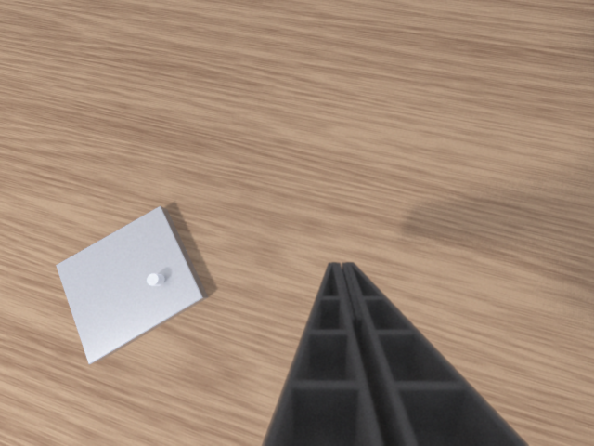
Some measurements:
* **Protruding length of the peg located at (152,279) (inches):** 0.3
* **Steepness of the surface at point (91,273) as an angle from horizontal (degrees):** 0
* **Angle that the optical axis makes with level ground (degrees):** 76
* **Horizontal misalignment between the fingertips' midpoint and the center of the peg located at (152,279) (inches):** 4.0
